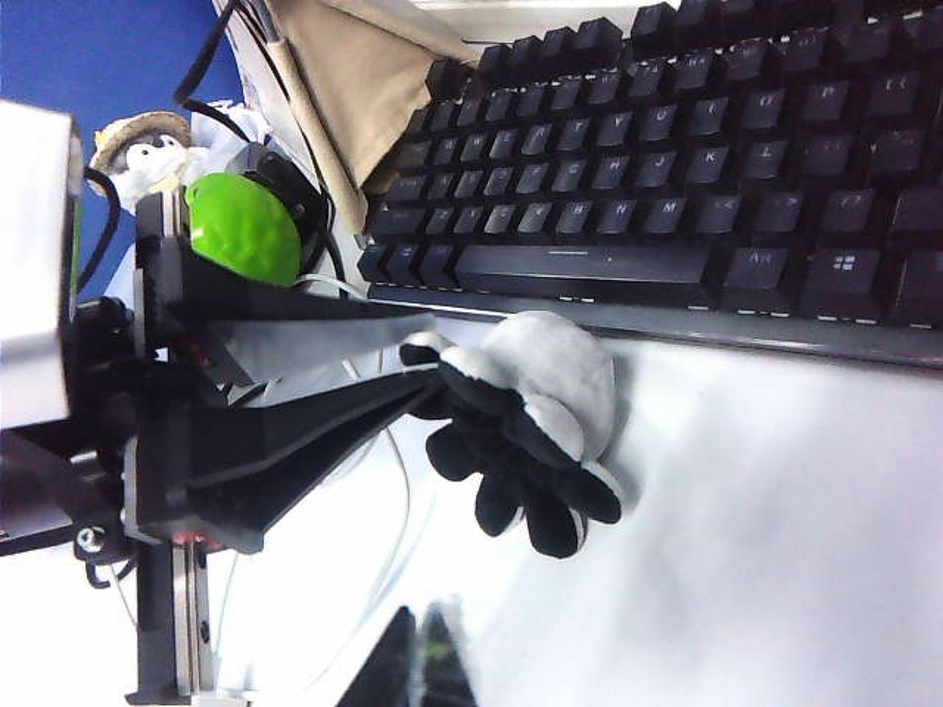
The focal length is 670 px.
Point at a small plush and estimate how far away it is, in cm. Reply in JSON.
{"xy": [525, 396], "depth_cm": 21.1}
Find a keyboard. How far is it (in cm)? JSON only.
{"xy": [715, 176], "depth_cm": 22.3}
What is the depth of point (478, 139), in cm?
31.2
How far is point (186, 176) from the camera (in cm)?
45.0
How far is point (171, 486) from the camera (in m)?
0.174
